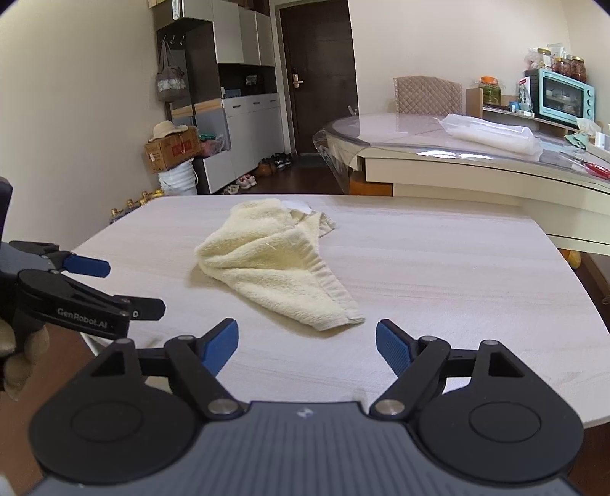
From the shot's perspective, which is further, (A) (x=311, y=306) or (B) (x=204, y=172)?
(B) (x=204, y=172)

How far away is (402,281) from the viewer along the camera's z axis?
0.265 metres

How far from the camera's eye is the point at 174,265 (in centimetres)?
33.4

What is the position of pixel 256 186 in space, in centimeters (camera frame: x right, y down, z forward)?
(-49.6, -69.8, 264.4)

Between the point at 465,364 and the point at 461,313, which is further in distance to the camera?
the point at 461,313

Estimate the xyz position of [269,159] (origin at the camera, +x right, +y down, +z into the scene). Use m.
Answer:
(-0.418, -1.092, 2.963)

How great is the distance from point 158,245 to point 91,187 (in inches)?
66.40

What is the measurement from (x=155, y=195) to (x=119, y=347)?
2.096m

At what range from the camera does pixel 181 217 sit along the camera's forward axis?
1.570ft

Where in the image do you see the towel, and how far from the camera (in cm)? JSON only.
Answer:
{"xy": [275, 263], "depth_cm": 28.5}

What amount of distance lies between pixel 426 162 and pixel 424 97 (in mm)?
1368

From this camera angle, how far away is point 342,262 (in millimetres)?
305

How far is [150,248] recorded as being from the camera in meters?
0.382

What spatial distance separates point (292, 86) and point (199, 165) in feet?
6.038

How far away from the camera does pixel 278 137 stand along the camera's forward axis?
125.61 inches

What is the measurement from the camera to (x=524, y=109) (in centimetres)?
110.5

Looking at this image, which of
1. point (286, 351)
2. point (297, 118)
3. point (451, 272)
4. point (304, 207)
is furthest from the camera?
point (297, 118)

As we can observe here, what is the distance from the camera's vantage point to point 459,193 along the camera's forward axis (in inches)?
16.43
